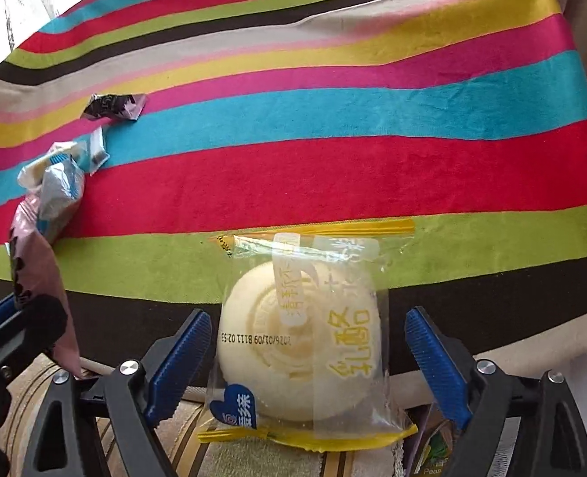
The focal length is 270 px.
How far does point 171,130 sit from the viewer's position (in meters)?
0.207

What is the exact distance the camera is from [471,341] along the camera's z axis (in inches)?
4.62

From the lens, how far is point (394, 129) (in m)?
0.184

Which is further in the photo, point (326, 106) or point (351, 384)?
point (326, 106)

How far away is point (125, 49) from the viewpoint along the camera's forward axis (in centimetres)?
28.9

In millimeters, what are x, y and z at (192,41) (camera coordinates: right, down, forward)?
(-145, -270, 283)

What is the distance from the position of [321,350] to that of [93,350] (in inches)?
6.07

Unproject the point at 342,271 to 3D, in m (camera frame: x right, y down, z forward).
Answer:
(0.017, 0.011, 0.094)

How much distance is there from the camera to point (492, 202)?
151mm

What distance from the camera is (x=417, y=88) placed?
0.203 m

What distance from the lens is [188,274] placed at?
0.149 m

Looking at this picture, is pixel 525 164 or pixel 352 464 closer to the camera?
pixel 352 464

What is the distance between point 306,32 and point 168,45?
0.651 feet

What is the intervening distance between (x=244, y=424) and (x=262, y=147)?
169 mm

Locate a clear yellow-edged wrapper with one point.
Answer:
(304, 334)

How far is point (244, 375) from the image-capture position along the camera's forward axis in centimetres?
9.0

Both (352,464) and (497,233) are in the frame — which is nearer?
(352,464)

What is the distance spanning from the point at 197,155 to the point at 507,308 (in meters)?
0.237
